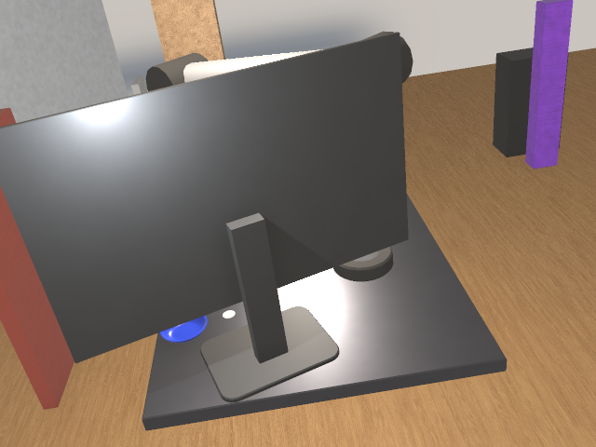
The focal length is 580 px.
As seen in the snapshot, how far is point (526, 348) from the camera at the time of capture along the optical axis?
227.4 centimetres

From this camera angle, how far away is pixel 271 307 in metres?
0.961

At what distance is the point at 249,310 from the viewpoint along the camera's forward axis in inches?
37.15

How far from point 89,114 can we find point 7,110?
5.960ft

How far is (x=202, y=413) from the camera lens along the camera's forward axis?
3.099 feet

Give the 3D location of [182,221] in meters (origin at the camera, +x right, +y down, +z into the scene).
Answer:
(-0.173, -0.003, 0.858)

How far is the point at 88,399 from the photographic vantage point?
2341mm

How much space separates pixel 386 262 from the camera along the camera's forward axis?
1183 mm

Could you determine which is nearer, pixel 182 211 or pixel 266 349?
pixel 182 211

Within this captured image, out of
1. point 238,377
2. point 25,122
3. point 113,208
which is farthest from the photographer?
point 238,377

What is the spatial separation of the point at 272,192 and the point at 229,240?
0.333ft

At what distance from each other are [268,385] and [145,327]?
22.3 centimetres

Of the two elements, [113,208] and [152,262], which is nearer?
[113,208]

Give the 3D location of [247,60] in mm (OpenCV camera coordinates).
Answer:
(-96, -308, 1086)

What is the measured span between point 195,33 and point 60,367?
1468 millimetres

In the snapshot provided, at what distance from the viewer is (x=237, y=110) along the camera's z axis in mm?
824

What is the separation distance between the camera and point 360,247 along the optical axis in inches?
40.32

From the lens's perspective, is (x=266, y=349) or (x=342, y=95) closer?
(x=342, y=95)

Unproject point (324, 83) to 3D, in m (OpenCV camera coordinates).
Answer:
(0.040, -0.210, 0.865)

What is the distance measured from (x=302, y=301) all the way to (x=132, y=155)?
504 millimetres

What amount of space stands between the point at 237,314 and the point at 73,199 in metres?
0.464

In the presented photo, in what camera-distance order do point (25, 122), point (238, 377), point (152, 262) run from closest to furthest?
point (25, 122), point (152, 262), point (238, 377)

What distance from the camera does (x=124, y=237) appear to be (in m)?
0.831
